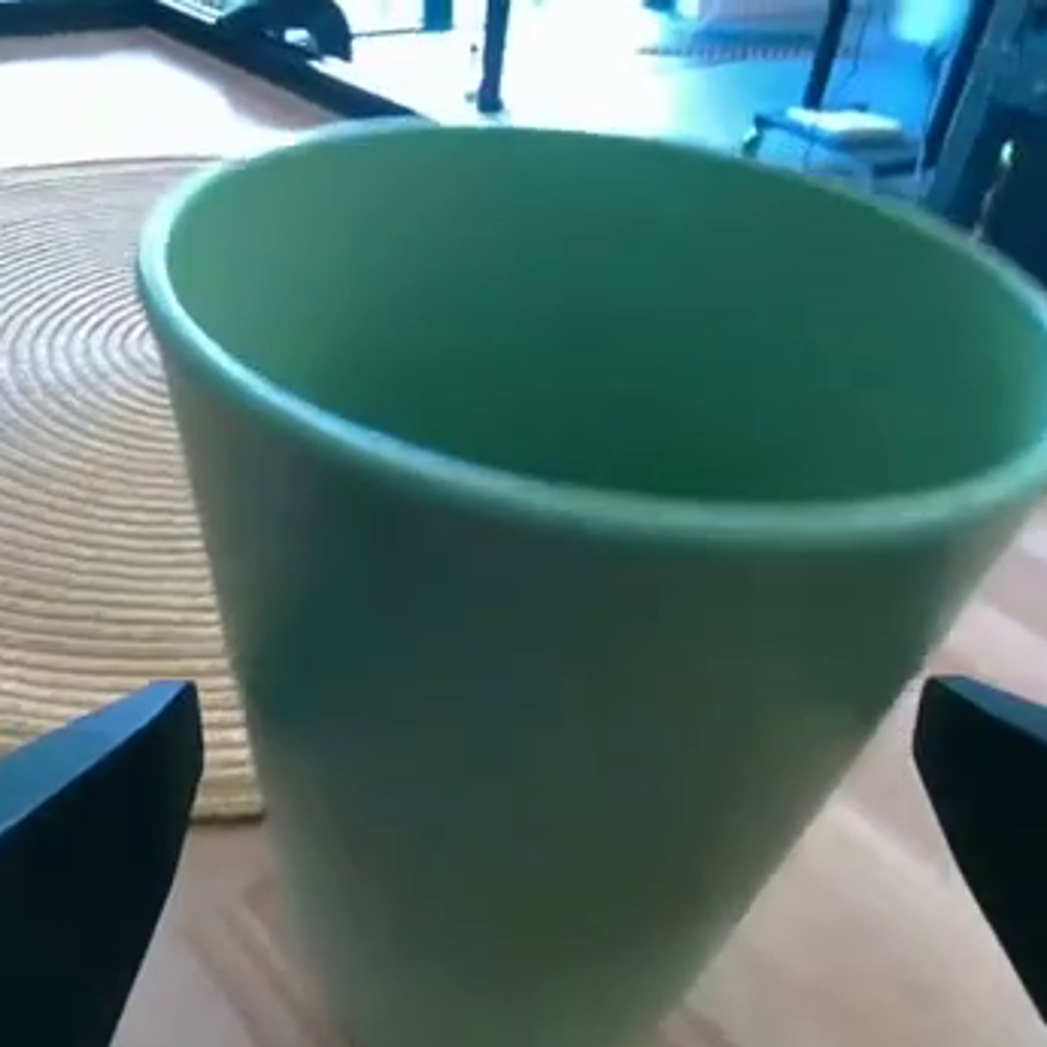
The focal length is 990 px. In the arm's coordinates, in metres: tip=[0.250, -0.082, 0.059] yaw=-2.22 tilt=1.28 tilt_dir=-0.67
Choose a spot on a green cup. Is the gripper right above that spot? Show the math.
Green cup: pixel (602, 547)
Where the gripper would land: (525, 1043)
Error right in the image ≈ -0.006 m (measured parallel to the ground, though from here the point appears right of the landing spot)
Error up in the image ≈ -0.026 m (measured parallel to the ground, though from here the point appears above the landing spot)
Image right, in the arm's axes = (cos(yaw), sin(yaw)) = (cos(-2.22), sin(-2.22)) = (-0.605, -0.797)
Image up, in the arm's axes = (-sin(yaw), cos(yaw)) = (0.797, -0.605)
Move = error right × image right + error up × image up = -0.006 × (-0.605, -0.797) + (-0.026) × (0.797, -0.605) = (-0.017, 0.021) m
Goal = tip + move = (0.250, -0.082) + (-0.017, 0.021) = (0.233, -0.061) m
Distance to move = √((-0.017)² + 0.021²) = 0.027 m
Lined up (within 0.02 m)? 0.027 ≥ 0.02, so no
